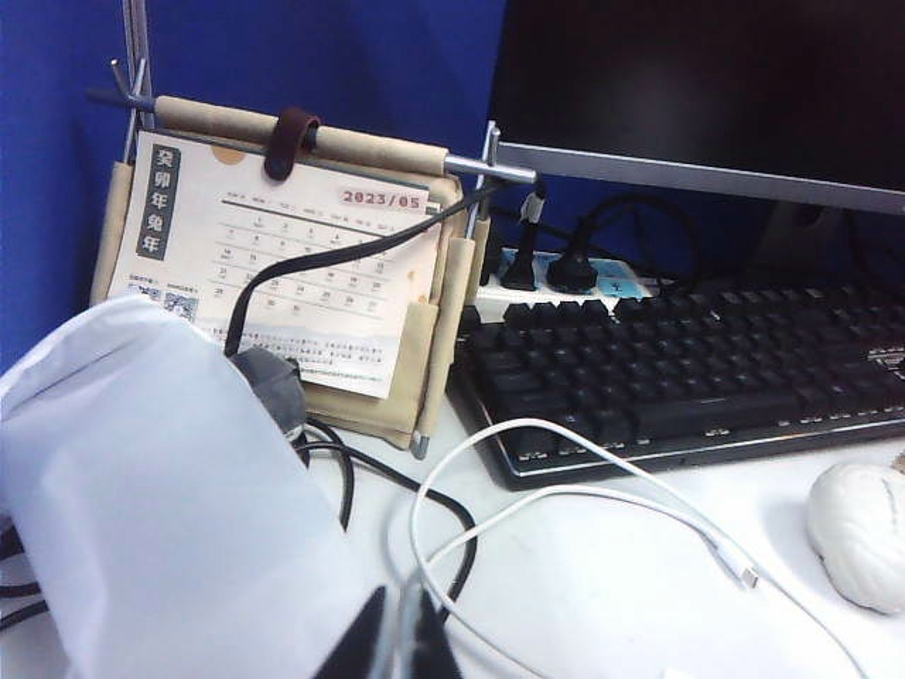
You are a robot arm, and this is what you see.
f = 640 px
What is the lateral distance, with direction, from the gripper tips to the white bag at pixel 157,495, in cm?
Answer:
Left: 10.4 cm
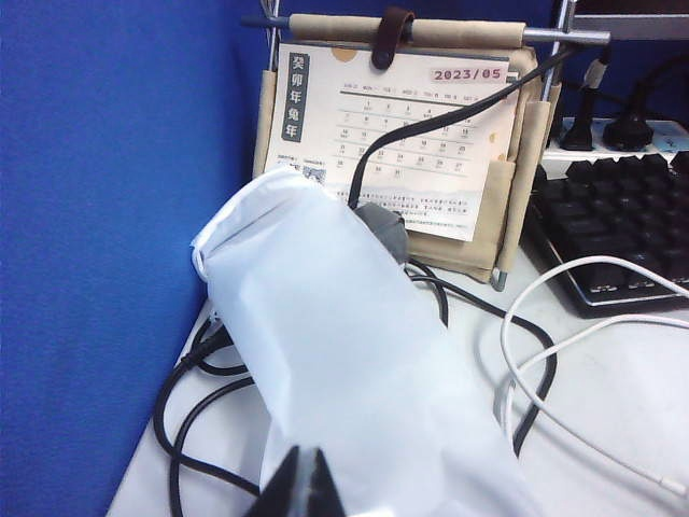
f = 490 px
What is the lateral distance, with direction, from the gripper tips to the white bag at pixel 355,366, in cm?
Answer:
Right: 0.9 cm
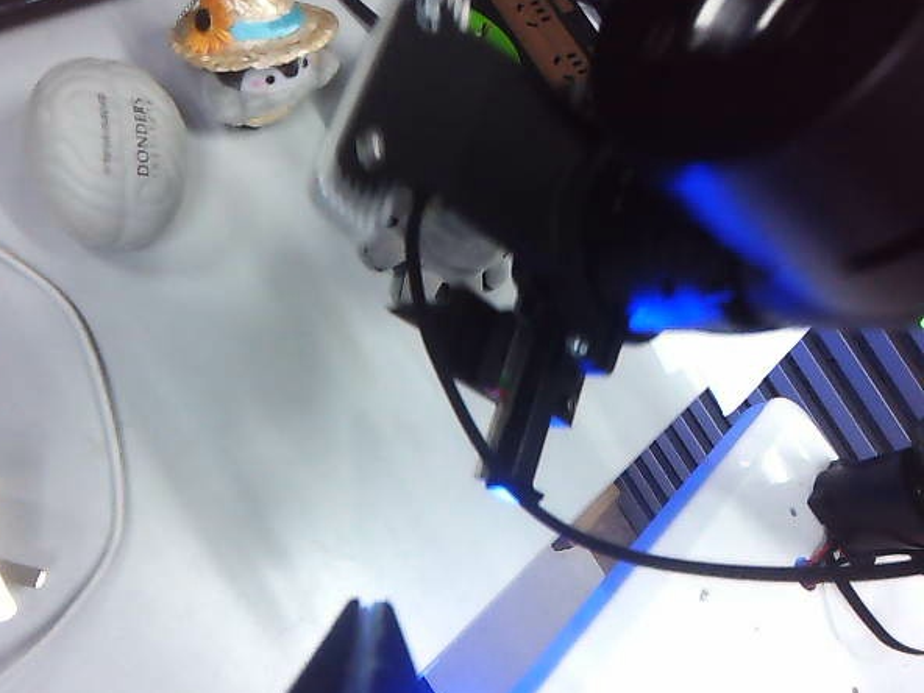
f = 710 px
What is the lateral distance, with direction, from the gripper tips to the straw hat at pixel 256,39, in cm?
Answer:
Left: 7.1 cm
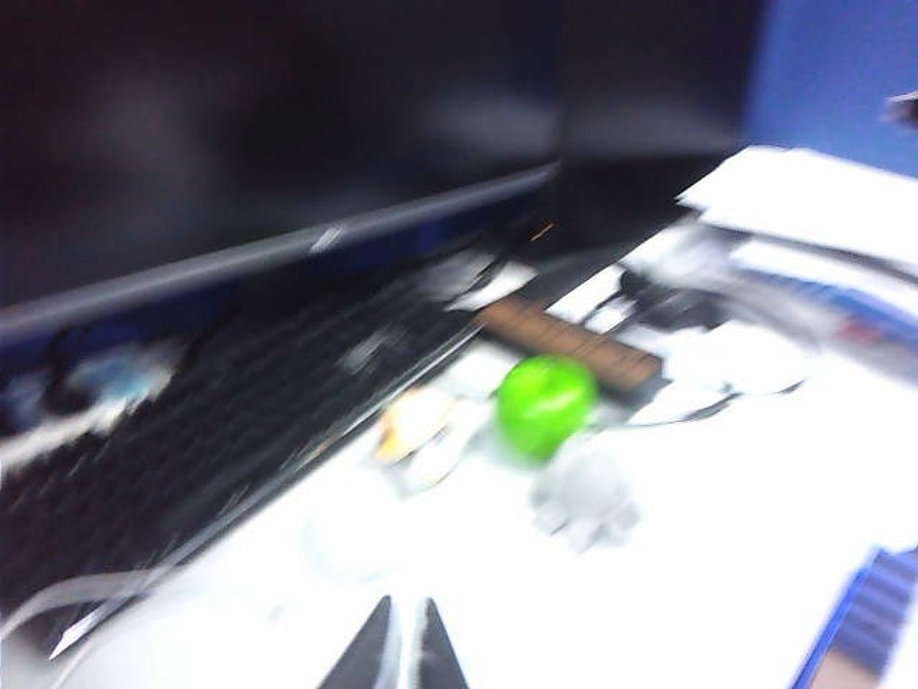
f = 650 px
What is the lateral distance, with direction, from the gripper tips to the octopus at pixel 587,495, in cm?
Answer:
Right: 8.6 cm
